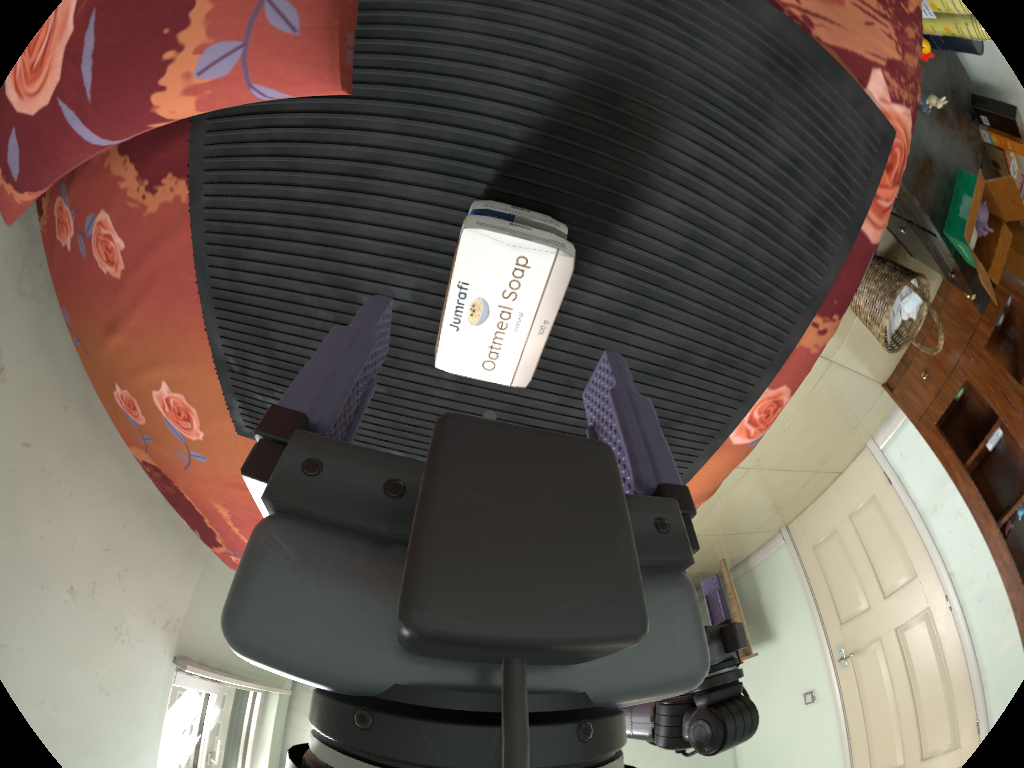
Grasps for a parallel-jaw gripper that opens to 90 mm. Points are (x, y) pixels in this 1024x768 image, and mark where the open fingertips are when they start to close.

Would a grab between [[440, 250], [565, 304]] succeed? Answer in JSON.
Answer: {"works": true}

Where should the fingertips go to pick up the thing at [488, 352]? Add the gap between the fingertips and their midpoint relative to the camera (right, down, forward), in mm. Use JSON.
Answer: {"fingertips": [[435, 278], [564, 311]], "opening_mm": 83, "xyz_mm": [-7, -55, 213]}

